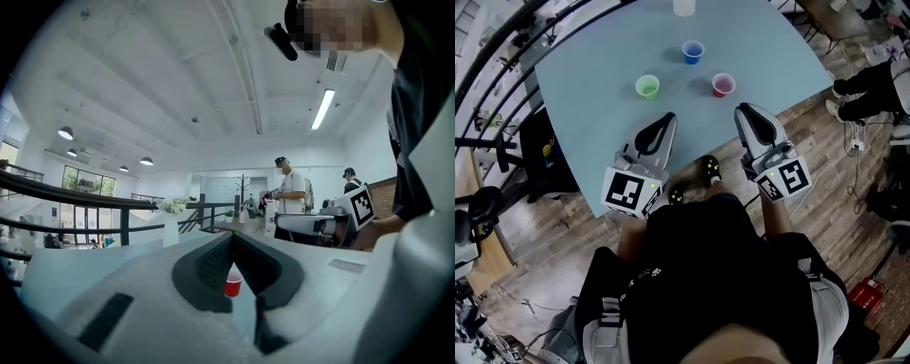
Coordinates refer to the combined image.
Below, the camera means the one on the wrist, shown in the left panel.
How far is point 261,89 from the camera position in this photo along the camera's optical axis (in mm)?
1837

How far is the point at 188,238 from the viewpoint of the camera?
0.79 metres

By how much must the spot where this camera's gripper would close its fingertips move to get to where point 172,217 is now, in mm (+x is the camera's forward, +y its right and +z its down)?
(441, -346, 156)

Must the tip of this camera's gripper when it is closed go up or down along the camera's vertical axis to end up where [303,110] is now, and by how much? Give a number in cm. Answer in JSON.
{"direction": "up", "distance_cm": 198.5}

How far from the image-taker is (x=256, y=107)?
2.39 meters

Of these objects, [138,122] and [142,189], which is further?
[142,189]

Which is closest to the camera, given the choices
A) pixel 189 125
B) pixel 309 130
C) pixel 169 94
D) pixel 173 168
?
pixel 169 94

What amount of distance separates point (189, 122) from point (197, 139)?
37.04 inches

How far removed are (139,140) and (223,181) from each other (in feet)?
14.39

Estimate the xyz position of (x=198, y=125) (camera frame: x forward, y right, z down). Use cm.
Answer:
(346.2, -116.1, -198.9)

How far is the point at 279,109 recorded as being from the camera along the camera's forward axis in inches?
96.89

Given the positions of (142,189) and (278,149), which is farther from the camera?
(142,189)

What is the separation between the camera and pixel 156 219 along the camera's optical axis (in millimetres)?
2284

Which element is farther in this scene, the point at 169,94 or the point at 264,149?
the point at 264,149

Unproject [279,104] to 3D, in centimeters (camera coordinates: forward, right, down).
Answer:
(230.1, 125.2, -199.5)

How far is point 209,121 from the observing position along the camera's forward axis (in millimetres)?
3294

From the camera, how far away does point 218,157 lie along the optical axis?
12.715 ft

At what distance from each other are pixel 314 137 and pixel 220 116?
3.19m

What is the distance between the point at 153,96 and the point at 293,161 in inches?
179.18

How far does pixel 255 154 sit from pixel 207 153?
6.113 ft

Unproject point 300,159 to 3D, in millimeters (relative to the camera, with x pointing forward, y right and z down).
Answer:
(2991, 2155, -686)

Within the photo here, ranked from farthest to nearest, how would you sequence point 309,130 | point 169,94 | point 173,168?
1. point 173,168
2. point 309,130
3. point 169,94

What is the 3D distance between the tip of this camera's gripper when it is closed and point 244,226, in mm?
1457

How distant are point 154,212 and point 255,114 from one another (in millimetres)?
5763

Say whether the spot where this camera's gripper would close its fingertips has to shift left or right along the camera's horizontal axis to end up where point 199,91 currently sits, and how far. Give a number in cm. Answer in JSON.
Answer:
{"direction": "left", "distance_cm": 79.5}

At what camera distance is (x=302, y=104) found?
6.834 feet

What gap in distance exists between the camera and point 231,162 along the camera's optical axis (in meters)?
3.69
